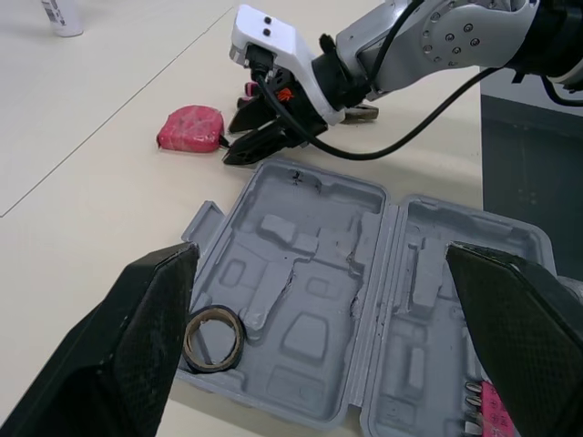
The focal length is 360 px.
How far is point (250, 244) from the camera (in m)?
0.281
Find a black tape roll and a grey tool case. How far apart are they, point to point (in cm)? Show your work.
Black tape roll: at (219, 313), depth ≈ 23.8 cm
Grey tool case: at (332, 273), depth ≈ 27.3 cm
Difference in the image plane ≈ 8.1 cm
Depth difference = 27.3 - 23.8 = 3.5 cm
Total distance = sqrt(difference in the image plane^2 + depth difference^2) = sqrt(8.1^2 + 3.5^2) = 8.8 cm
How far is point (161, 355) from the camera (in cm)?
7.2
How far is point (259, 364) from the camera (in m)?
0.228
